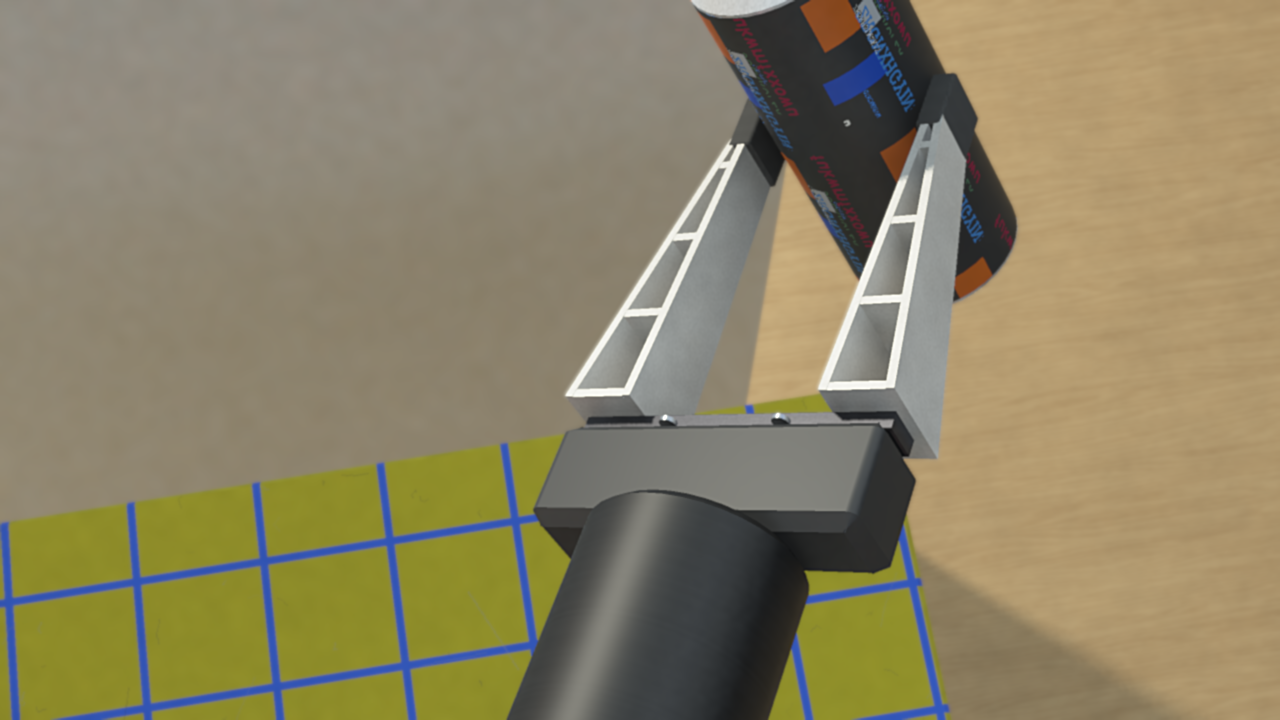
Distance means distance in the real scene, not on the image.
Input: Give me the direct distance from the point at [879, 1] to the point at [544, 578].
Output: Roughly 370 mm.
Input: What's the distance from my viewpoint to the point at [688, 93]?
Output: Roughly 998 mm.
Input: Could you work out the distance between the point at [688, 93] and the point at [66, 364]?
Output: Roughly 461 mm.
